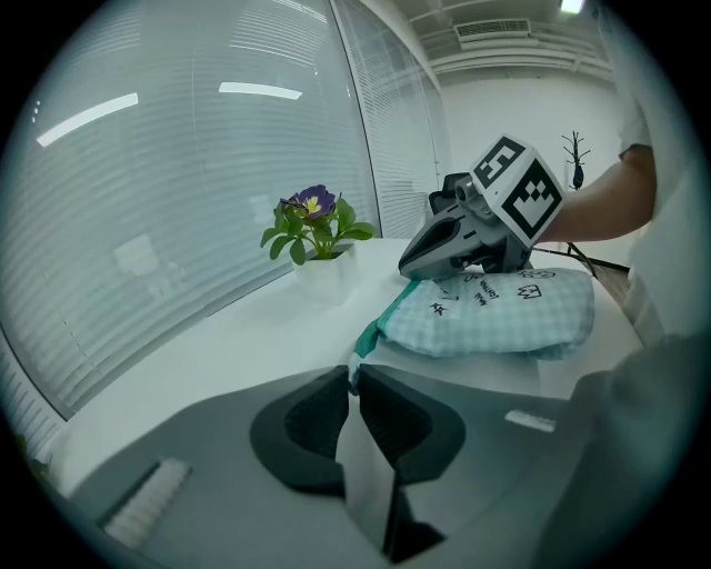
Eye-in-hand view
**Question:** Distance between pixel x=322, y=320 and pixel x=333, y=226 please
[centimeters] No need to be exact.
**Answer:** 11

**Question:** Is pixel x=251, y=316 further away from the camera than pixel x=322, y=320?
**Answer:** yes

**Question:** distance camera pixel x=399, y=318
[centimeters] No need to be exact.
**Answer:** 16

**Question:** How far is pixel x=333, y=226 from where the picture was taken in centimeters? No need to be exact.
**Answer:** 18

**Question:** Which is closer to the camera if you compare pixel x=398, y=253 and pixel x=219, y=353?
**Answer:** pixel x=219, y=353

